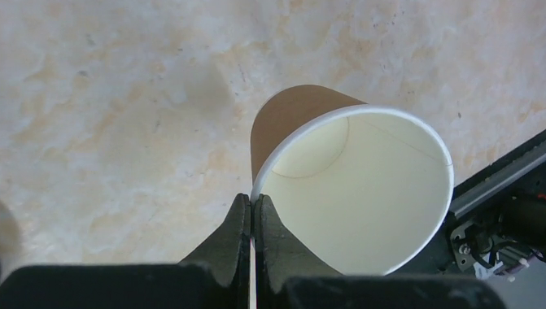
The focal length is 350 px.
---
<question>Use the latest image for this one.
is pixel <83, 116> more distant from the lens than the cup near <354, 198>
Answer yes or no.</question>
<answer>yes</answer>
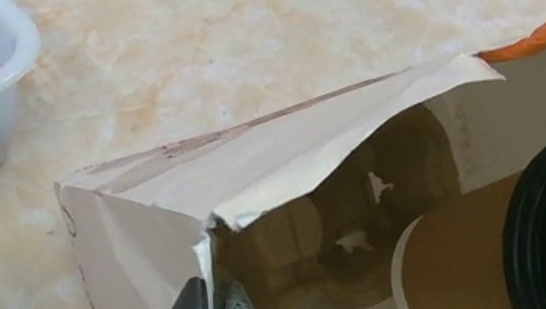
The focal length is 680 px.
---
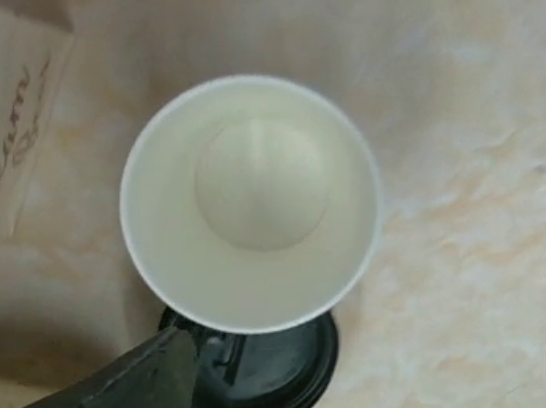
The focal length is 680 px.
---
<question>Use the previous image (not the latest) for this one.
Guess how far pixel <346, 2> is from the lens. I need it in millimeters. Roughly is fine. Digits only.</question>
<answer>588</answer>
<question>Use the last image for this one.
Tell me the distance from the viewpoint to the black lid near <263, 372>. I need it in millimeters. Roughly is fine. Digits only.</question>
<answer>367</answer>
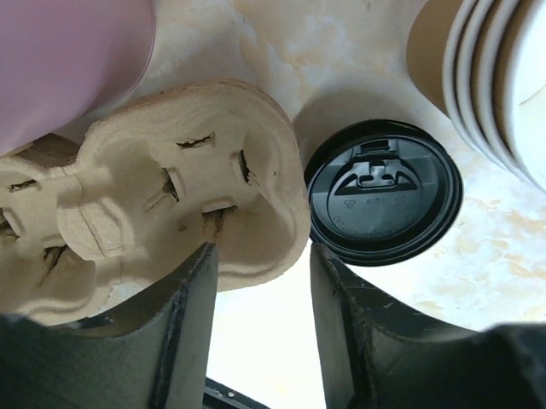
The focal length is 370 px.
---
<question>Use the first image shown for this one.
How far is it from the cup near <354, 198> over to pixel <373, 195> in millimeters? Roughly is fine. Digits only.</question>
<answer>11</answer>
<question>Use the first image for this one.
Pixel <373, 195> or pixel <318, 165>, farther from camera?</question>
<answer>pixel <318, 165></answer>
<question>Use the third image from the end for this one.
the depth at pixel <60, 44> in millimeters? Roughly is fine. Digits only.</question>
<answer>536</answer>
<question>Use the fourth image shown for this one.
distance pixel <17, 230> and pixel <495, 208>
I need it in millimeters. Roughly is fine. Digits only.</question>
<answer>297</answer>
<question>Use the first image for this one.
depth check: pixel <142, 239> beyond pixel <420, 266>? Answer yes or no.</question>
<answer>no</answer>
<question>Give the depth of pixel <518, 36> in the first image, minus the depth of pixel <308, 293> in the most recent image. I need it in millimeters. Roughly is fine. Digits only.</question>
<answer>126</answer>
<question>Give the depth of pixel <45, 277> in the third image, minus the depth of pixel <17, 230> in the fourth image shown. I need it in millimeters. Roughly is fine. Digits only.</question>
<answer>203</answer>
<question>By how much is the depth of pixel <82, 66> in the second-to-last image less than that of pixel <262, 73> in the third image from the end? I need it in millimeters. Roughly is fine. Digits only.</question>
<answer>153</answer>
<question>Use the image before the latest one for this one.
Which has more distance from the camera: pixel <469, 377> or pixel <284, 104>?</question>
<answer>pixel <469, 377></answer>
